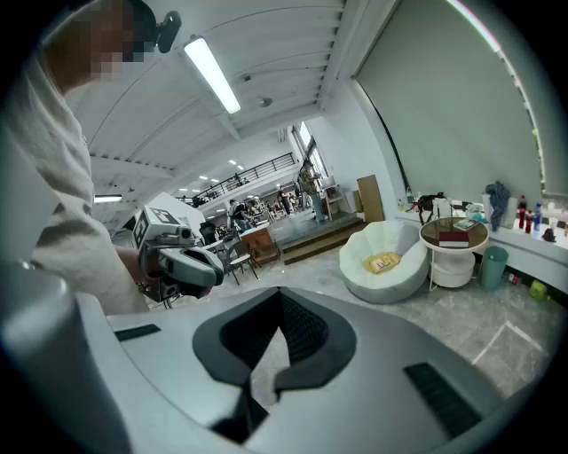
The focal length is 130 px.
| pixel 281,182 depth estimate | 5.32 metres. |
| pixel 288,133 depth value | 5.02 metres. |
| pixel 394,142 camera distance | 1.46 metres. |
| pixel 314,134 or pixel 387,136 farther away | Pixel 314,134. |
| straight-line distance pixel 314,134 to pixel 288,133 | 1.73 metres. |
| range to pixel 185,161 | 2.67 metres. |
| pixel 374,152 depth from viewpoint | 1.69 metres. |
